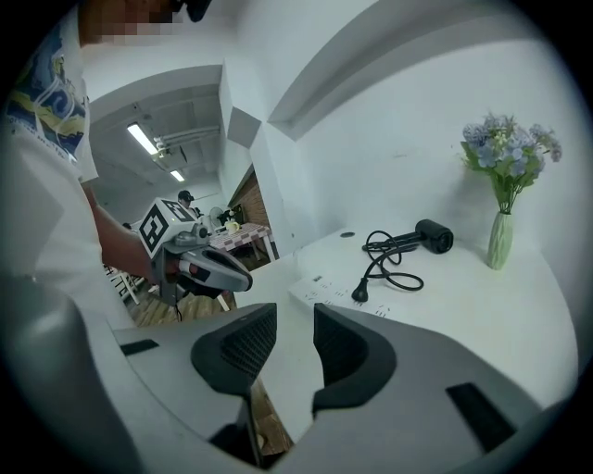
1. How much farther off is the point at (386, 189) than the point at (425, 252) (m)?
0.156
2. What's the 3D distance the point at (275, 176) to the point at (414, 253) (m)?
0.797
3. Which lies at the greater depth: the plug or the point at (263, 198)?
point at (263, 198)
